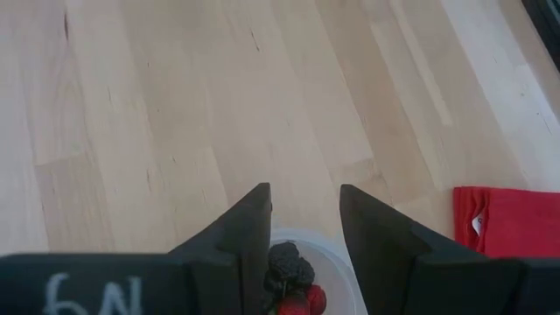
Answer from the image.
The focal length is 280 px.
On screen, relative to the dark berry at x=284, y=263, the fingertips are higher.
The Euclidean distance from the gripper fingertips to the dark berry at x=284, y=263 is 11.5 cm.
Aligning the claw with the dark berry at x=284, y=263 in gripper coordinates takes 0.8 cm to the left and 9.1 cm down.
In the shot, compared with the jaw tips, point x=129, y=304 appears lower.
